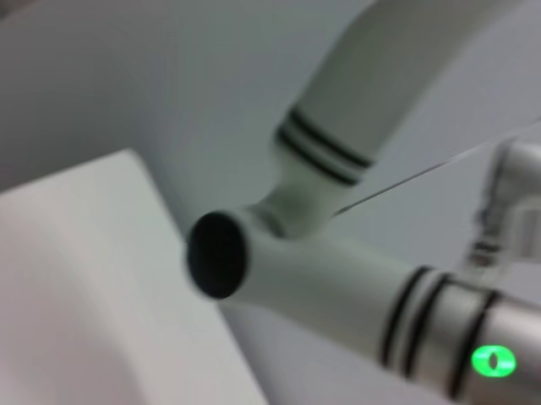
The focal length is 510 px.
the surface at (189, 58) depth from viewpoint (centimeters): 63
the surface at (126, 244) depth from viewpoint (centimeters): 54
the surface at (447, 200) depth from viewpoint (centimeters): 65
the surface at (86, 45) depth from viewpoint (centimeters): 64
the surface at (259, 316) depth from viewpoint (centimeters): 68
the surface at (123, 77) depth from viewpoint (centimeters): 64
